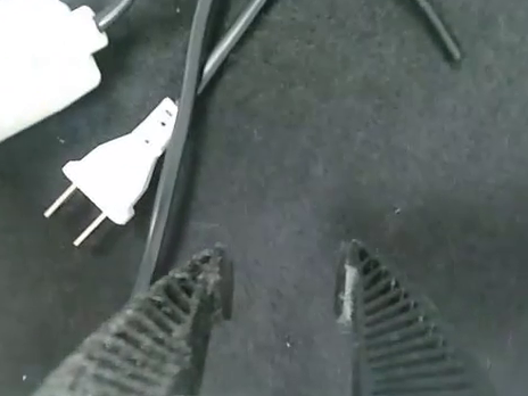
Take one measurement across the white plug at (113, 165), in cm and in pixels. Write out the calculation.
Physical size ≈ 2.0 cm
Edge pixels: (100, 144), (137, 200)
Size in the image = √((137 − 100)² + (200 − 144)²) = 67 px
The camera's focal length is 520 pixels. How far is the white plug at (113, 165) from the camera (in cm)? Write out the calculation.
Distance from the camera = focal length × physical size ÷ size in the image = 520 × 2.0 ÷ 67 = 15.5 cm
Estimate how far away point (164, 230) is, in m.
0.163
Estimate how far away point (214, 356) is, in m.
0.168
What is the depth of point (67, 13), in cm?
14.3
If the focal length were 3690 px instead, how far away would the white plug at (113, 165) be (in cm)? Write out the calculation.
Distance from the camera = focal length × physical size ÷ size in the image = 3690 × 2.0 ÷ 67 = 110.1 cm
